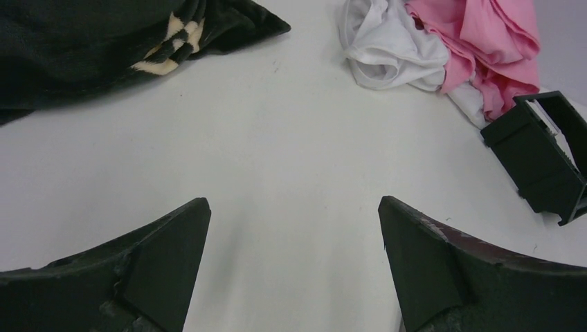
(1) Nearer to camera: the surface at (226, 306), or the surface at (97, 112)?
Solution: surface at (226, 306)
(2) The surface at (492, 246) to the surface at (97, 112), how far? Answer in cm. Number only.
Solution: 34.7
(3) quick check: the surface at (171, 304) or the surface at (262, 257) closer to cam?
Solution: surface at (171, 304)
